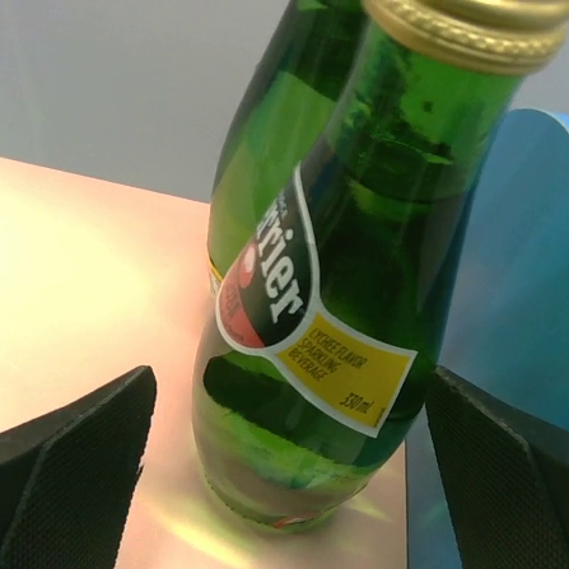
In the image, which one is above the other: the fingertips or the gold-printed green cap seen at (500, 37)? the gold-printed green cap seen at (500, 37)
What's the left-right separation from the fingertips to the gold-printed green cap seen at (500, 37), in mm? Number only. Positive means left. -28
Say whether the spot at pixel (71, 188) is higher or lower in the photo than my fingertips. higher
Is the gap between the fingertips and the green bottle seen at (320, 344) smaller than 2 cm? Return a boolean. false
